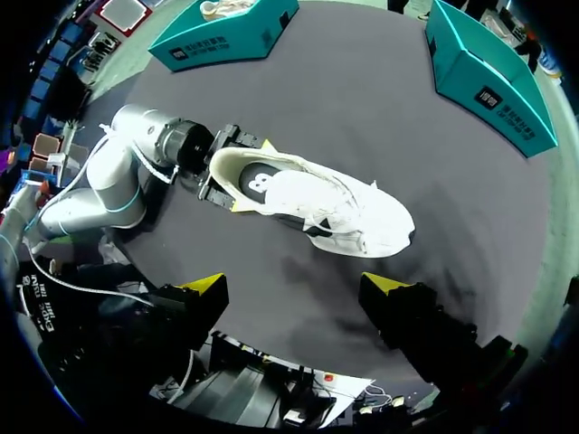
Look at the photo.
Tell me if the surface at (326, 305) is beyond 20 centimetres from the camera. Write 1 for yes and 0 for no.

1

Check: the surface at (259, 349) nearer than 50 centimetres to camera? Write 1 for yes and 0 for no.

1

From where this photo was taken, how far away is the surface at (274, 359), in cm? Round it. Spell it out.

Fifty-three centimetres

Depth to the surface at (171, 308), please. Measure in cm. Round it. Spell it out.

Six centimetres

